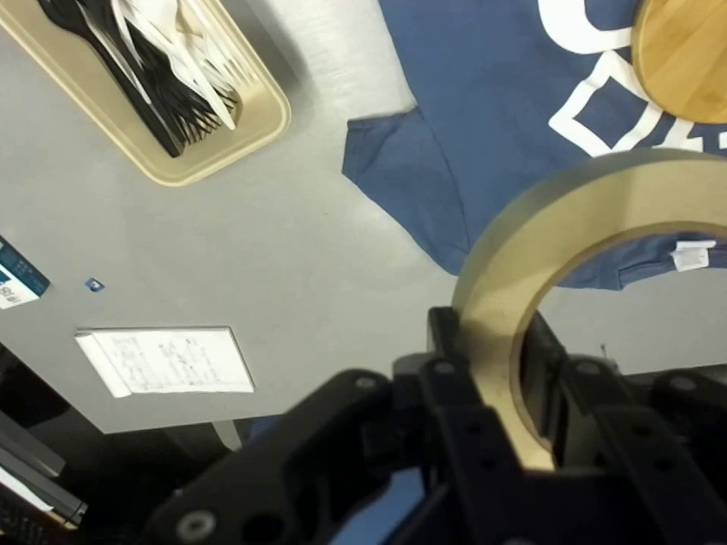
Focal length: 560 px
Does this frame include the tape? Yes.
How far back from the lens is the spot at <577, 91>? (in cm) 45.0 cm.
